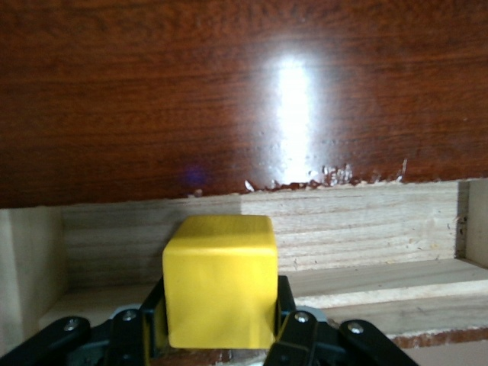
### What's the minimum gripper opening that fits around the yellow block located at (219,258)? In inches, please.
It measures about 1.9 inches.

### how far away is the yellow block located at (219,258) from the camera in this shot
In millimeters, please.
Estimated at 124 millimeters.

